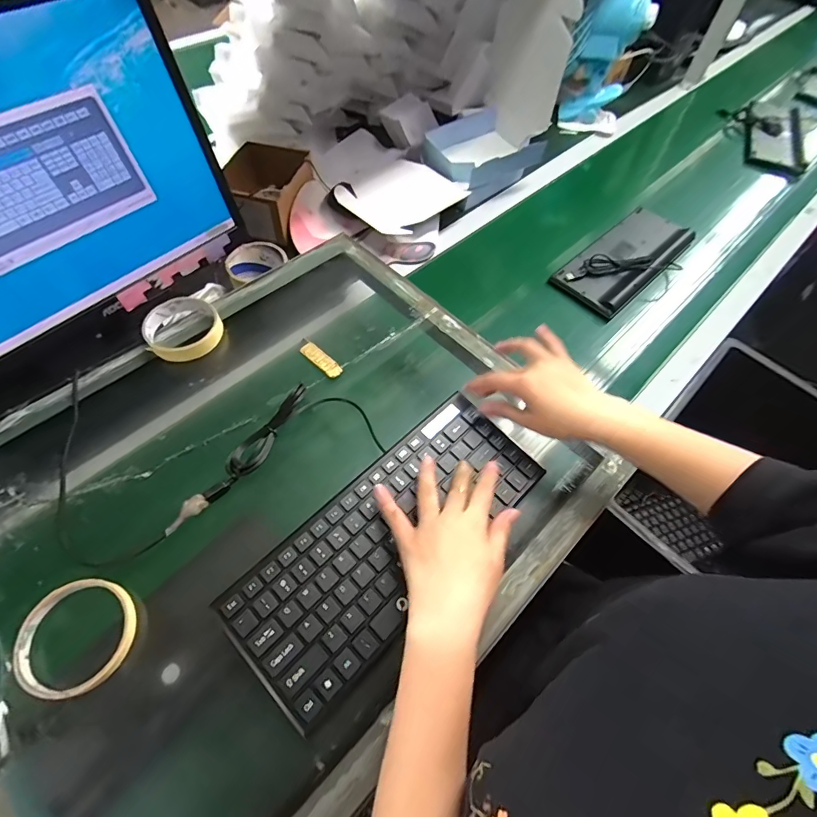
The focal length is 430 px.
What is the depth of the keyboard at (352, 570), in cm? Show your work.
Endpoints: (495, 425), (257, 676)
Physical span ~ 31.1 cm
Apparent span = sqrt((495 - 257)**2 + (676 - 425)**2) = 346 px
Depth = focal length * physical span / apparent span = 430 * 31.1 / 346 = 38.7 cm
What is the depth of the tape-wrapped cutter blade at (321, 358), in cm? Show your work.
Endpoints: (303, 344), (339, 376)
Physical span ~ 5.7 cm
Apparent span = sqrt((339 - 303)**2 + (376 - 344)**2) = 48 px
Depth = focal length * physical span / apparent span = 430 * 5.7 / 48 = 51.1 cm
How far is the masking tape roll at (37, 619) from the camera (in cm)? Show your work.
Endpoints: (15, 639), (135, 639)
Physical span ~ 9.7 cm
Apparent span = 135 - 15 = 120 px
Depth = focal length * physical span / apparent span = 430 * 9.7 / 120 = 34.8 cm
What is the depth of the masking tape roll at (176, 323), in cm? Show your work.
Endpoints: (141, 329), (224, 329)
Physical span ~ 9.9 cm
Apparent span = 224 - 141 = 83 px
Depth = focal length * physical span / apparent span = 430 * 9.9 / 83 = 51.3 cm
